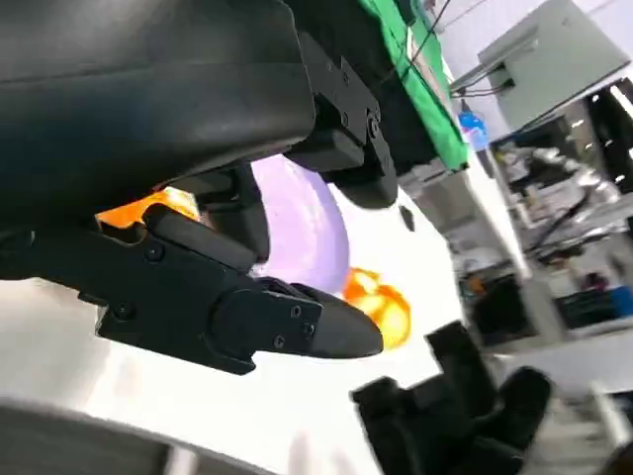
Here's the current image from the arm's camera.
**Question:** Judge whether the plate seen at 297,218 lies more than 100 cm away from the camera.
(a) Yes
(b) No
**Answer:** b

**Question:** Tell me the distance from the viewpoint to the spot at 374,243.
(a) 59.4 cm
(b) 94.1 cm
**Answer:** a

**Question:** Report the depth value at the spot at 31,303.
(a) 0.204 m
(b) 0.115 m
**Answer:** a

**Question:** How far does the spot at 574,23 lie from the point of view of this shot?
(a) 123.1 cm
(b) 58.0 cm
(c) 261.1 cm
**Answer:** a

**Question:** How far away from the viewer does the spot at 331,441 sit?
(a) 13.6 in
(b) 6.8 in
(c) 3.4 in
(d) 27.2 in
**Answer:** a

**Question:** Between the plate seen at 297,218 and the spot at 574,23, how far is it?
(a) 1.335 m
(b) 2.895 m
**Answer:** a

